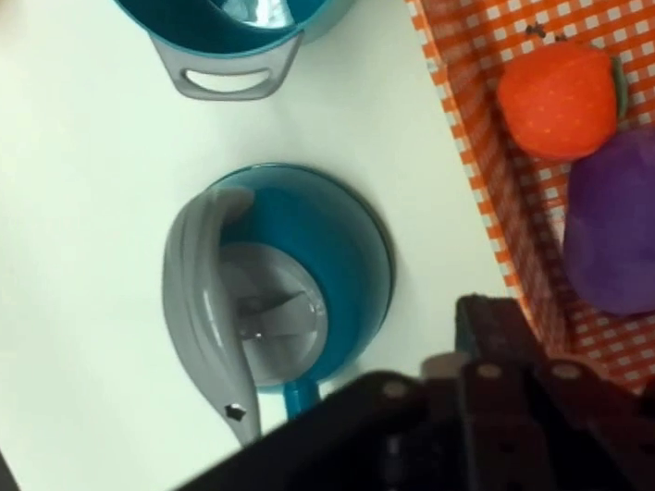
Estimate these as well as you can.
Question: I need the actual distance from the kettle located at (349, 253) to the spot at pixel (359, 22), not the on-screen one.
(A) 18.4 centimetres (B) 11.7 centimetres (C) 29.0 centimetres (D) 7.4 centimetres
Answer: B

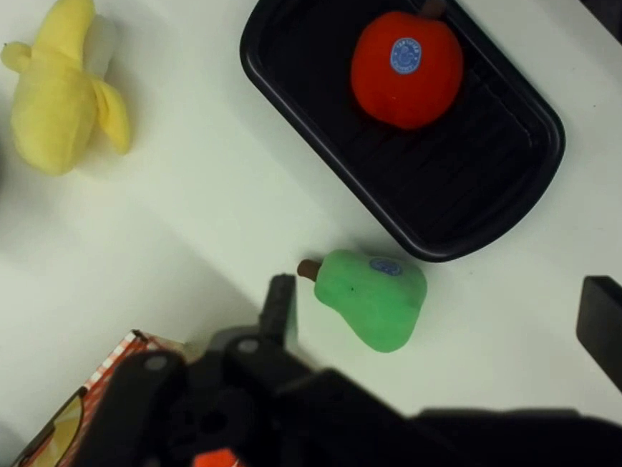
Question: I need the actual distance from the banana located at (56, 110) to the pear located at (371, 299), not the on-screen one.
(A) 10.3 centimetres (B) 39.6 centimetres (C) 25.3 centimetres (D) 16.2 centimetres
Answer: C

